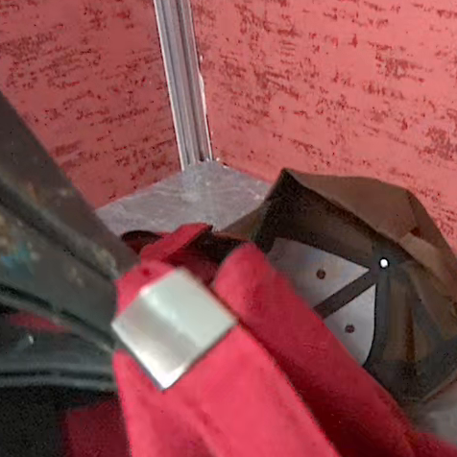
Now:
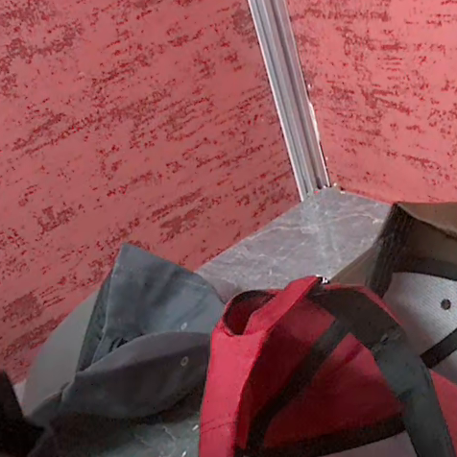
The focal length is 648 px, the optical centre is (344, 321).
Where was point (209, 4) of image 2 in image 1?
out of view
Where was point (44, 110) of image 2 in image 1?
out of view
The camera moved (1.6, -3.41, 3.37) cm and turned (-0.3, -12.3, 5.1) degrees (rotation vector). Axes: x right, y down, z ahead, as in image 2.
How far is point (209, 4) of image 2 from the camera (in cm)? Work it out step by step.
Match in image 1: out of view, so can't triangulate
Estimated depth ≈ 78.7 cm
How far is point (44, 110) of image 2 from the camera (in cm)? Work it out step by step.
Match in image 1: out of view, so can't triangulate
Estimated depth ≈ 70.3 cm
